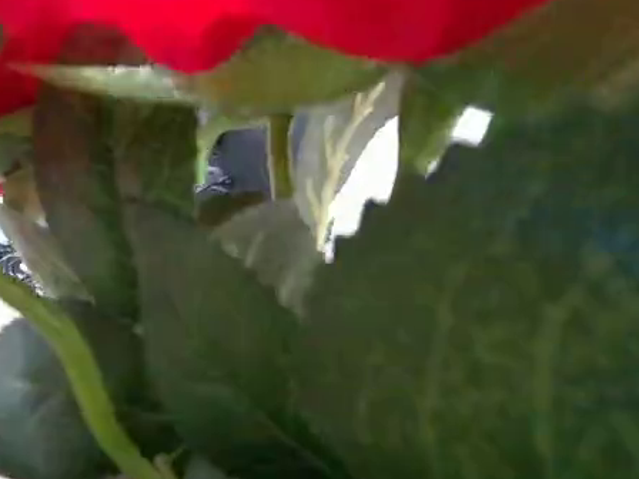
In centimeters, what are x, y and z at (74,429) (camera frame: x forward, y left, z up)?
(10.4, 4.7, -3.6)

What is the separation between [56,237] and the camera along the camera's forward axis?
108 mm

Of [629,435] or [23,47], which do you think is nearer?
[629,435]

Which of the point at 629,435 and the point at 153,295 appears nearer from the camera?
the point at 629,435

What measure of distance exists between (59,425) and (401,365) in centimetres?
7.0

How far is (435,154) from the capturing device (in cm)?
8.5

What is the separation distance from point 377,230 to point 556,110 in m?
0.028

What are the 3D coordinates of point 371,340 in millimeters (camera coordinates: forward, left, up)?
(76, -7, -14)

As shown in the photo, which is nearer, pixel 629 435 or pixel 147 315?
pixel 629 435

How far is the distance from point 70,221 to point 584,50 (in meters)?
0.093

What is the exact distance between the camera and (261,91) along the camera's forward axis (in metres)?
0.097

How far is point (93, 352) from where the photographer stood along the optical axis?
10.5 centimetres

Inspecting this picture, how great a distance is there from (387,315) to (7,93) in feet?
0.272

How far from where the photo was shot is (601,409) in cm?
6.1

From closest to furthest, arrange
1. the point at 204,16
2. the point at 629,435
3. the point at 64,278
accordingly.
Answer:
the point at 629,435, the point at 204,16, the point at 64,278

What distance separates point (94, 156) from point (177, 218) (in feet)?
0.074

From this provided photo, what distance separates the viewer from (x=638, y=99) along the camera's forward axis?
60 mm

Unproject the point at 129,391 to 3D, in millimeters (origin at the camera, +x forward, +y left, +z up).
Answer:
(105, 36, -29)

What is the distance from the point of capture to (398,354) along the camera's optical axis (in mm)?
73

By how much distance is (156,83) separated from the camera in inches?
3.91

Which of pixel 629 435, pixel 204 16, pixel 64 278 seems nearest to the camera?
pixel 629 435

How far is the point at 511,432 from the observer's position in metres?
0.065

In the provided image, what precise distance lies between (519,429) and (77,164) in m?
0.090
